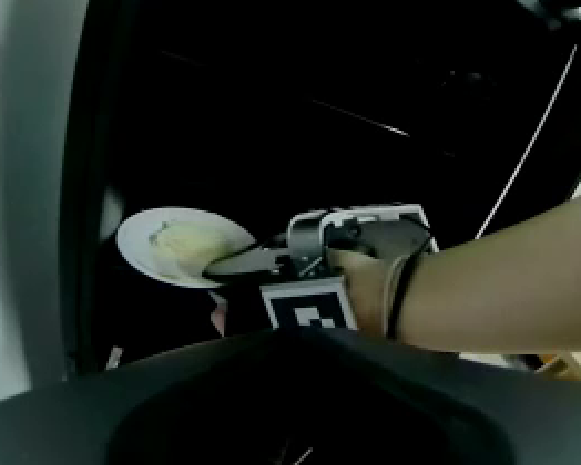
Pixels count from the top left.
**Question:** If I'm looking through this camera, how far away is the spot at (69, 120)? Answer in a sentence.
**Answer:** The range from the camera to the spot at (69, 120) is 19.4 centimetres.

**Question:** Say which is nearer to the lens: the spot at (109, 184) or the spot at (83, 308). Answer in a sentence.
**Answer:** Between the spot at (109, 184) and the spot at (83, 308), the lens is nearest to the spot at (109, 184).

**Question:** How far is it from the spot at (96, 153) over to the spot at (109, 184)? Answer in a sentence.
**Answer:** Going straight from the spot at (96, 153) to the spot at (109, 184) covers 3.5 centimetres.

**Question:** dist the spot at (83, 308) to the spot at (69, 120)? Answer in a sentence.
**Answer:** Measured in 3D, the distance from the spot at (83, 308) to the spot at (69, 120) is 17.9 centimetres.

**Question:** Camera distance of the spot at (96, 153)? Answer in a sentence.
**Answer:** In camera coordinates, the spot at (96, 153) has a depth of 20.9 centimetres.

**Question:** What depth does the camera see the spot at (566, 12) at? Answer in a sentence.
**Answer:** Looking through the camera, the spot at (566, 12) is about 19.2 centimetres away.

